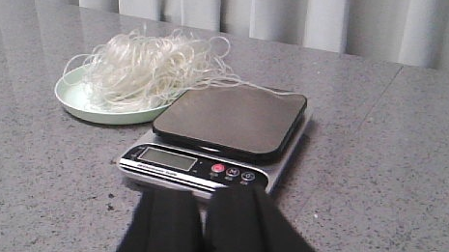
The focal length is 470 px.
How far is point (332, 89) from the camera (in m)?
0.642
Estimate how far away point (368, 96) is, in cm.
62.3
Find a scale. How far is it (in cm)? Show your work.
Position in the image: (219, 137)
Edge pixels: (129, 147), (300, 137)
Size in the image = sqrt((300 - 129)^2 + (147 - 137)^2) = 171 px
Real size: about 17.4 cm
Distance from the camera = focal length * real size / size in the image = 470 * 17.4 / 171 = 47.8 cm
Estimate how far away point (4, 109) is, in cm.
60.3
